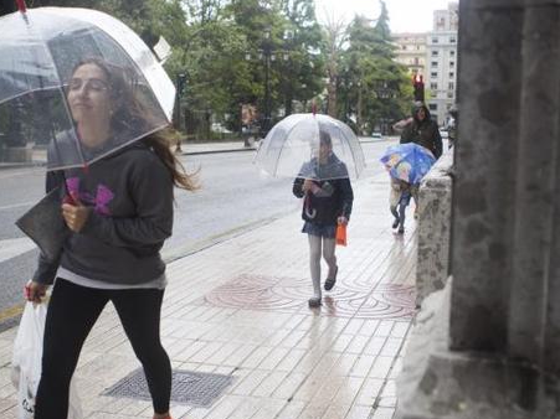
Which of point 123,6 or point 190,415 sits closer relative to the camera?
point 190,415

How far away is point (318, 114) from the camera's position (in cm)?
776

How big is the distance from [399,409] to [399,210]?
10506mm

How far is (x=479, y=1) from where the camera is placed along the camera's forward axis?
160 centimetres

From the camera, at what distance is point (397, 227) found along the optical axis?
12013 mm

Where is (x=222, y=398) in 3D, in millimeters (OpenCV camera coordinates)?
(-343, 1129, 4609)

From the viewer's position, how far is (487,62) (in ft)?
5.27

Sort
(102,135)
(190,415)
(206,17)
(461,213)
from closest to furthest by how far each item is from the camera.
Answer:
(461,213), (102,135), (190,415), (206,17)

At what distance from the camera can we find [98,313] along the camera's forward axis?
3.44 metres

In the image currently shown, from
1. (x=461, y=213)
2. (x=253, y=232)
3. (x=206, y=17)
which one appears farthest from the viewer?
(x=206, y=17)

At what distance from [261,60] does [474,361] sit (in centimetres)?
5407

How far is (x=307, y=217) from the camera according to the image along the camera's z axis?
7.29 metres

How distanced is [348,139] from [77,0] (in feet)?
74.1

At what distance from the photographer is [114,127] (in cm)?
326

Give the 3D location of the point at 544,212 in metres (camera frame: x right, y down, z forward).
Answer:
(0.54, 0.01, 1.58)

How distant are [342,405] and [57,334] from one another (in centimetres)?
190

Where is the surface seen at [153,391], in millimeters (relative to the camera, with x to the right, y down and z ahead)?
(-617, 884, 3747)

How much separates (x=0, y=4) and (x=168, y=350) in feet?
81.8

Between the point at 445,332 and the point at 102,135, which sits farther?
the point at 102,135

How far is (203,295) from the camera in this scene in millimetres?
7253

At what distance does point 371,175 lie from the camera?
81.6ft

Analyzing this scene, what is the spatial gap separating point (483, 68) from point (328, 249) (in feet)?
18.7

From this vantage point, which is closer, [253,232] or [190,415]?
[190,415]
